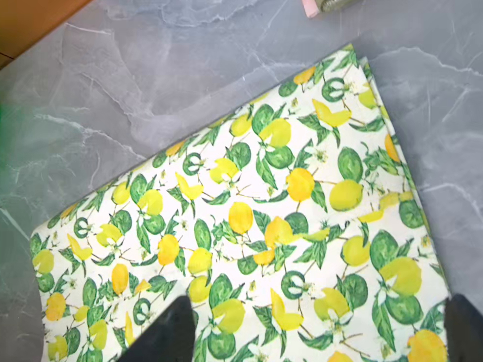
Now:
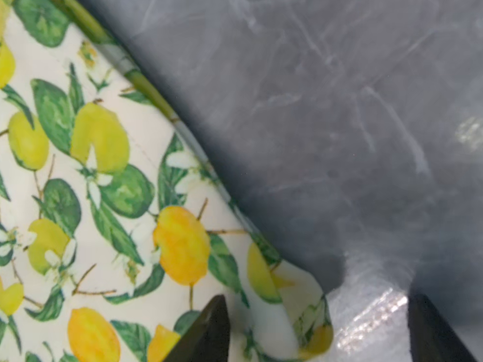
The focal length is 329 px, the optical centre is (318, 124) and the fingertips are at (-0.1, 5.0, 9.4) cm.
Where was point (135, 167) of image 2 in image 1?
[417, 299]
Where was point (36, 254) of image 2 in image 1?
[321, 306]
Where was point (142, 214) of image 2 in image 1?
[407, 324]
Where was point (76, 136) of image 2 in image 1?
[389, 265]
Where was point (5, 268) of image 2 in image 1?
[290, 301]
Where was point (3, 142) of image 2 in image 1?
[340, 242]
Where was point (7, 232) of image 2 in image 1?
[304, 283]
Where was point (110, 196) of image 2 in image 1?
[391, 304]
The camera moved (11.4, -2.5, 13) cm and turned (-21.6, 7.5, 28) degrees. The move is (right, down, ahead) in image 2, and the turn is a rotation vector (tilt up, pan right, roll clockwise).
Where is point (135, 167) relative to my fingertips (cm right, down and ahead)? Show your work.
In image 1: (417, 299)
Lens distortion: small
With the camera's turn undone = (417, 299) rotated by (21.6, -7.5, -28) degrees = (400, 115)
Shift in x = 400 - 135 = 265 px
Pixels from centre = 400 - 318 = 82 px
Depth = (focal length · move right - pixels from centre · move ahead) / shift = (329 · 11.4 - 82 · 13) / 265 = (3750.6 - 1066) / 265 = 2684.6 / 265 = 10.1 cm
Right of the camera = (x - centre x) · depth / focal length = (135 - 318) · 10.1 / 329 = -5.6 cm
Down from the camera = (y - centre y) · depth / focal length = (167 - 124) · 10.1 / 329 = 1.3 cm
Offset = (right, down, depth) - fingertips = (-5.6, 1.3, 10.1) - (-0.1, 5.0, 9.4) = (-5.5, -3.7, 0.7) cm
Would the fingertips close on that exact spot? no
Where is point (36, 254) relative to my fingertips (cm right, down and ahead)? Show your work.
In image 1: (321, 306)
Lens distortion: small
With the camera's turn undone = (321, 306) rotated by (21.6, -7.5, -28) degrees = (328, 160)
Shift in x = 328 - 36 = 292 px
Pixels from centre = 328 - 318 = 10 px
Depth = (focal length · move right - pixels from centre · move ahead) / shift = (329 · 11.4 - 10 · 13) / 292 = (3750.6 - 130) / 292 = 3620.6 / 292 = 12.4 cm
Right of the camera ≈ -10.6 cm
Down from the camera ≈ 4.6 cm
Offset = (right, down, depth) - fingertips = (-10.6, 4.6, 12.4) - (-0.1, 5.0, 9.4) = (-10.5, -0.4, 3.0) cm
Would the fingertips close on that exact spot? no
